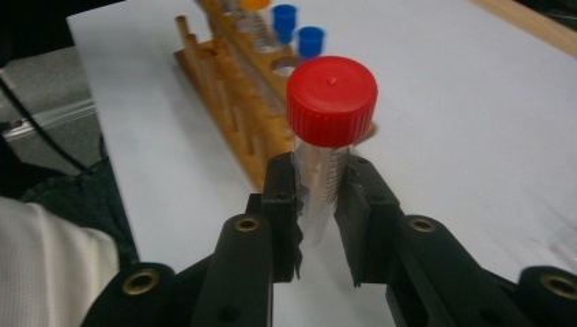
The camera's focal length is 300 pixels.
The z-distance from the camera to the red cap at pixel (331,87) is 0.056 meters.
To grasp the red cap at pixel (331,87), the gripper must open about 0.016 meters.
